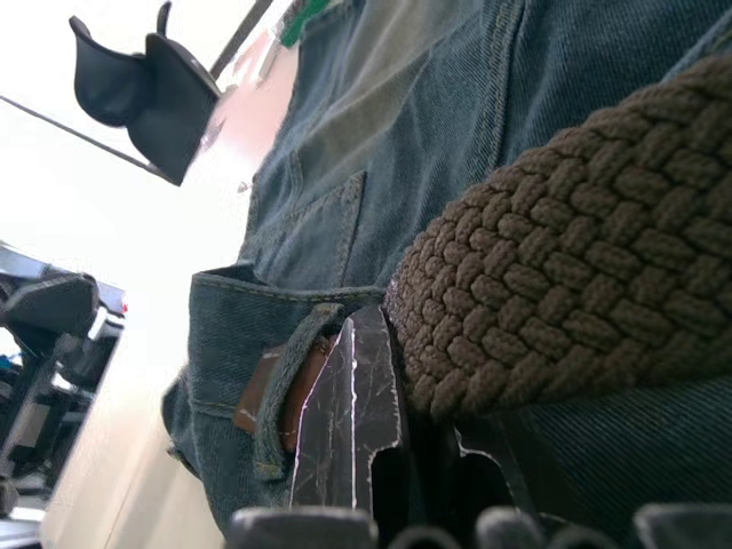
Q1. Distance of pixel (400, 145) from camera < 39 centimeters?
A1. yes

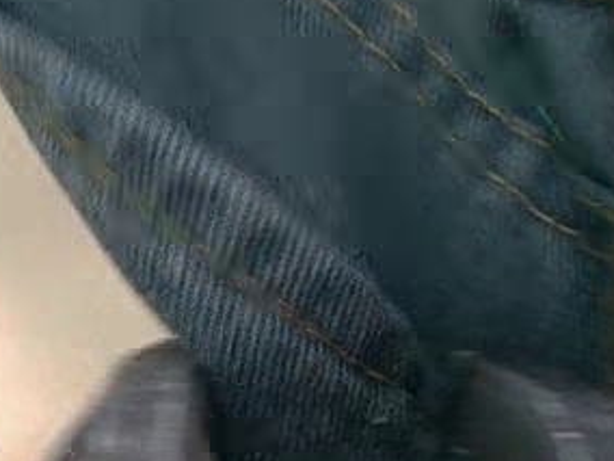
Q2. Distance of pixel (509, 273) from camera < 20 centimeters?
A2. yes

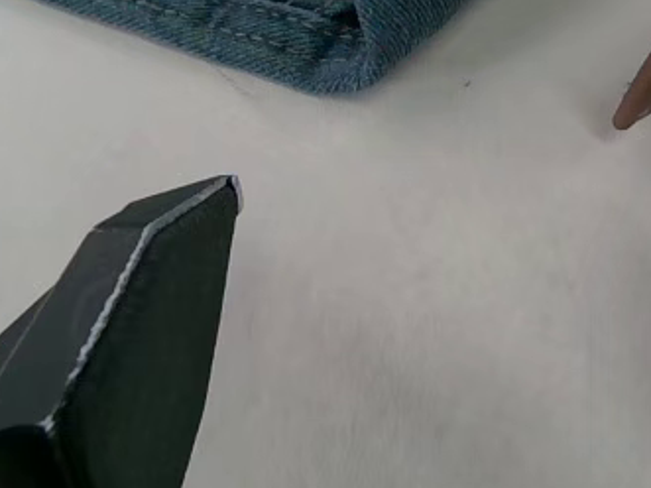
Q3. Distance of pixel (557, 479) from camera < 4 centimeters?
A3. no

